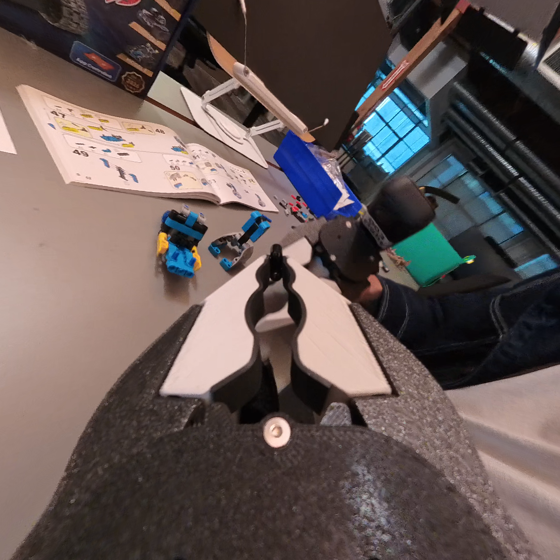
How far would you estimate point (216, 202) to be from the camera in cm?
35.9

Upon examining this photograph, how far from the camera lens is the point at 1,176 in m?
0.18

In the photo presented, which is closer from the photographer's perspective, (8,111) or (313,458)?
(313,458)

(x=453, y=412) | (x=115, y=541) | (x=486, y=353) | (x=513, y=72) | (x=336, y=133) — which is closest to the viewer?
(x=115, y=541)

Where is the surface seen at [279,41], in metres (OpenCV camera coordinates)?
(-0.001, -0.440, 0.434)

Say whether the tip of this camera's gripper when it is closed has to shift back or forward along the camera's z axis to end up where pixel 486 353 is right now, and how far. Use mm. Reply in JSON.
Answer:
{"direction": "forward", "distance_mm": 177}

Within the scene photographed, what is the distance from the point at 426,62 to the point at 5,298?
6.70 meters

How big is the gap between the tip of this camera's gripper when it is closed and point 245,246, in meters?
0.15

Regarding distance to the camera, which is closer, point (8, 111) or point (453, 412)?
point (453, 412)

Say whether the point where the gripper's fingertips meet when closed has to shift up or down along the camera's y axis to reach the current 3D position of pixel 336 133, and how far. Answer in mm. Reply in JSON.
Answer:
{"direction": "up", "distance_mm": 393}

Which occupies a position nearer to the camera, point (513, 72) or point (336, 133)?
point (336, 133)

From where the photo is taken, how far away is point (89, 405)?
0.460 ft

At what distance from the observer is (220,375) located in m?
0.07

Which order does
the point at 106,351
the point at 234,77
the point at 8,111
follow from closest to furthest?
the point at 106,351 → the point at 8,111 → the point at 234,77

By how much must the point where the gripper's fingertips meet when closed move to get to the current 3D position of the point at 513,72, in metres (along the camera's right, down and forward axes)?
(2.675, -2.360, 2.539)

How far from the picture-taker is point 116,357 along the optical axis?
163mm

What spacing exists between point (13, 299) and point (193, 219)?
14.3 cm

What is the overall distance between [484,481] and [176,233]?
0.855 feet

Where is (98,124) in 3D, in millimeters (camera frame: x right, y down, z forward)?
(-213, -183, 276)

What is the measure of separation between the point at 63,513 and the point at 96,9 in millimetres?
470

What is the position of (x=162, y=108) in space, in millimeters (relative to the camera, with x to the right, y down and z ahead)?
(-211, -307, 421)

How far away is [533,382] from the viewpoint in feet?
0.83

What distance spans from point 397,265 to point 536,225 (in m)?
6.02

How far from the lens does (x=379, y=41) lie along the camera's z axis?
567 mm

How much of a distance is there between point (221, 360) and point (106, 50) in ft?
1.53

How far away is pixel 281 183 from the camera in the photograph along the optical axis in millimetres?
667

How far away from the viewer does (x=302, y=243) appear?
0.24 metres
